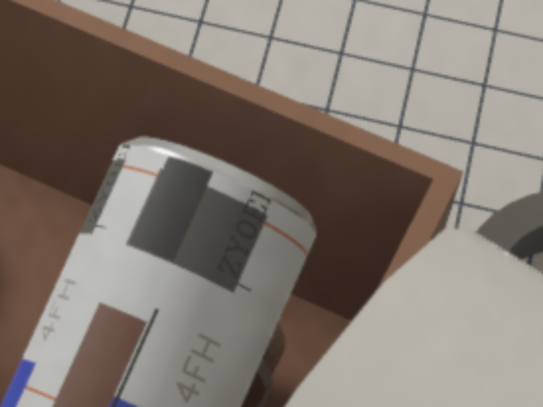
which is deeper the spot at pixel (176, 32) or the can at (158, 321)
The spot at pixel (176, 32).
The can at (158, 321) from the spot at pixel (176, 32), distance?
0.287m.
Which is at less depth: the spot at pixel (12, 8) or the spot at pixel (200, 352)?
The spot at pixel (200, 352).
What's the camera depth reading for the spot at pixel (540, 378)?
0.294m.
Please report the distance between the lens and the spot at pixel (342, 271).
0.774m.
